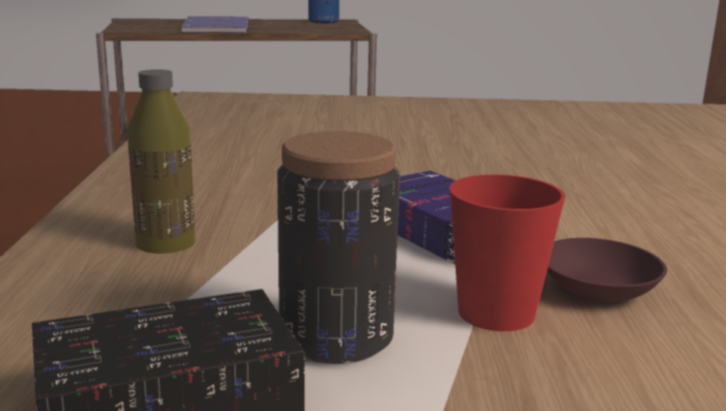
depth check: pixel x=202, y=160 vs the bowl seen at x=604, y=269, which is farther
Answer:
Pixel x=202, y=160.
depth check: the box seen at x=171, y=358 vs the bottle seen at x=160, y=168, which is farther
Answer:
The bottle.
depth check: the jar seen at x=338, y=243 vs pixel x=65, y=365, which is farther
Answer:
The jar seen at x=338, y=243.
